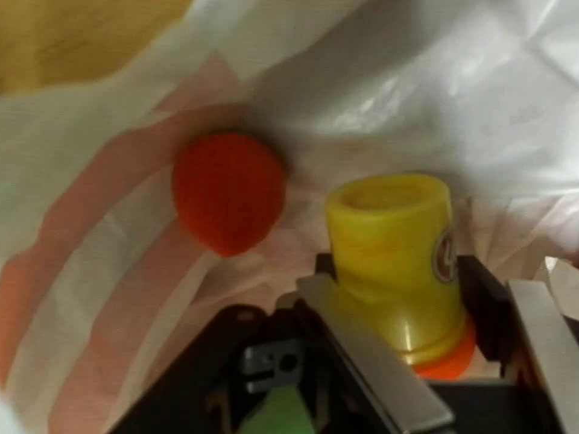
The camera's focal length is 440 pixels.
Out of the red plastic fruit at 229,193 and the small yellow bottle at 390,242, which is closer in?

the small yellow bottle

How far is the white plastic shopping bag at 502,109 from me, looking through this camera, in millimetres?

approximately 162 millimetres

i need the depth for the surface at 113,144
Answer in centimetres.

approximately 14.9 centimetres

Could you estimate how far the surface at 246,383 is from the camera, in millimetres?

approximately 112 millimetres

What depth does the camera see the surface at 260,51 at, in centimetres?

approximately 15.1 centimetres

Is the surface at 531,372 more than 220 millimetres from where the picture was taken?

no

